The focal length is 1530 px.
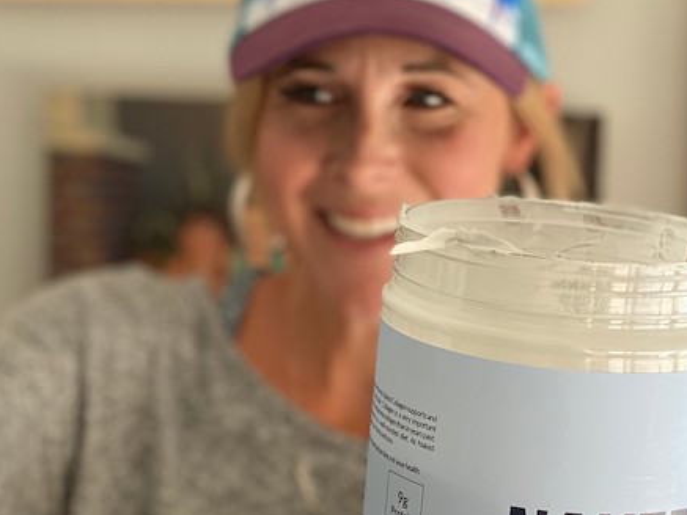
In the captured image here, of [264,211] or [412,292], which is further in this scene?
[264,211]

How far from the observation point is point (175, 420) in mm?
894

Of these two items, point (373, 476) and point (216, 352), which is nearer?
point (373, 476)

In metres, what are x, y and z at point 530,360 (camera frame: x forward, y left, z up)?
(0.48, -0.06, -0.03)

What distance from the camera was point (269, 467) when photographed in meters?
0.86

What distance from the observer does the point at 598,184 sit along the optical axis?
1185 millimetres

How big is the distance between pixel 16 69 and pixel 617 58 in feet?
1.66

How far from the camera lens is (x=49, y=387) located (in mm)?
882

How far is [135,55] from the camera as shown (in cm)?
129

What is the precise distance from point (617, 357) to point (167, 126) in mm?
828

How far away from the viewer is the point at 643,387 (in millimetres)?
476

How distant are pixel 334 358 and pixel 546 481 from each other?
1.34 feet

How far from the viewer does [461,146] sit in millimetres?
805

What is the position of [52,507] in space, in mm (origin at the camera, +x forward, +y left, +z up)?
(908, 176, -151)

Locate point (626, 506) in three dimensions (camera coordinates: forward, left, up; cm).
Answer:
(48, -9, -8)

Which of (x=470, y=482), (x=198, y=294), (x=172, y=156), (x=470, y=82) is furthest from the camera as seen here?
(x=172, y=156)

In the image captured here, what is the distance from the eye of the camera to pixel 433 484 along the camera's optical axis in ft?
1.62

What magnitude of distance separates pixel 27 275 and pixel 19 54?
0.63 feet

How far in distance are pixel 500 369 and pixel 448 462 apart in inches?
1.4

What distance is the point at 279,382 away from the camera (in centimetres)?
90

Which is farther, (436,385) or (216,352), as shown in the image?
(216,352)

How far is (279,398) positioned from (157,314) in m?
0.10

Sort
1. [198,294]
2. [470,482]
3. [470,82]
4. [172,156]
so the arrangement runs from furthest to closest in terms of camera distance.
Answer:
1. [172,156]
2. [198,294]
3. [470,82]
4. [470,482]
